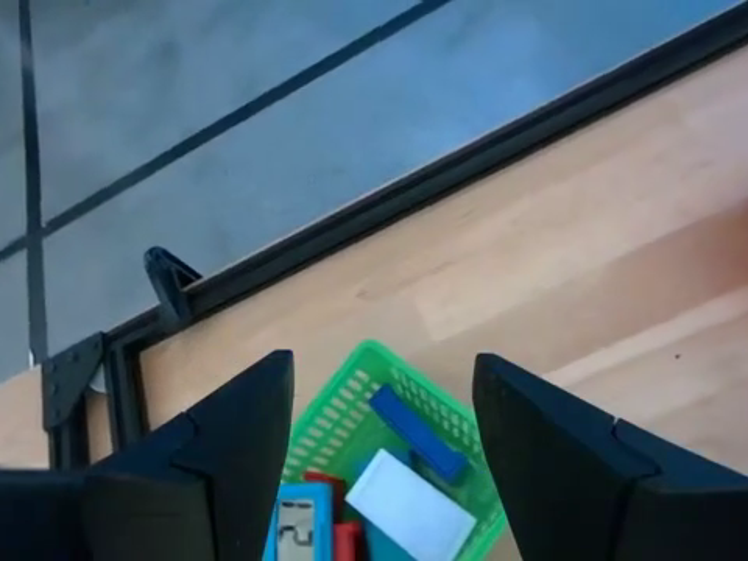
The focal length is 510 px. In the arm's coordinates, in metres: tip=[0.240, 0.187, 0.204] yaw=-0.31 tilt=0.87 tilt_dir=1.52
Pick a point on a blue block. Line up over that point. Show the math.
Blue block: at (449, 465)
Where the gripper would land: (455, 476)
Offset right in the picture ≈ -0.003 m
Offset up in the picture ≈ 0.006 m
Picture right, in the arm's axes = (cos(yaw), sin(yaw)) = (cos(-0.31), sin(-0.31)) = (0.952, -0.305)
Picture up, in the arm's axes = (-sin(yaw), cos(yaw)) = (0.305, 0.952)
Move = offset right × picture right + offset up × picture up = -0.003 × (0.952, -0.305) + 0.006 × (0.305, 0.952) = (-0.001, 0.007) m
Target = tip + move = (0.240, 0.187) + (-0.001, 0.007) = (0.239, 0.194) m
Distance to move = √((-0.001)² + 0.007²) = 0.007 m
Lined up already (within 0.02 m)? 0.007 < 0.02, so yes
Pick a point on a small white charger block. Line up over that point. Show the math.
Small white charger block: at (418, 516)
Where the gripper would land: (455, 476)
Offset right in the picture ≈ -0.021 m
Offset up in the picture ≈ -0.018 m
Picture right, in the arm's axes = (cos(yaw), sin(yaw)) = (cos(-0.31), sin(-0.31)) = (0.952, -0.305)
Picture up, in the arm's axes = (-sin(yaw), cos(yaw)) = (0.305, 0.952)
Move = offset right × picture right + offset up × picture up = -0.021 × (0.952, -0.305) + (-0.018) × (0.305, 0.952) = (-0.025, -0.011) m
Target = tip + move = (0.240, 0.187) + (-0.025, -0.011) = (0.215, 0.176) m
Distance to move = √((-0.025)² + (-0.011)²) = 0.027 m
Lined up already (within 0.02 m)? 0.027 ≥ 0.02, so no
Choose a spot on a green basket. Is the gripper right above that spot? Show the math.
Green basket: at (338, 430)
Where the gripper would land: (455, 476)
Offset right in the picture ≈ -0.068 m
Offset up in the picture ≈ 0.031 m
Picture right, in the arm's axes = (cos(yaw), sin(yaw)) = (cos(-0.31), sin(-0.31)) = (0.952, -0.305)
Picture up, in the arm's axes = (-sin(yaw), cos(yaw)) = (0.305, 0.952)
Move = offset right × picture right + offset up × picture up = -0.068 × (0.952, -0.305) + 0.031 × (0.305, 0.952) = (-0.055, 0.050) m
Target = tip + move = (0.240, 0.187) + (-0.055, 0.050) = (0.185, 0.237) m
Distance to move = √((-0.055)² + 0.050²) = 0.074 m
Lined up (within 0.02 m)? 0.074 ≥ 0.02, so no
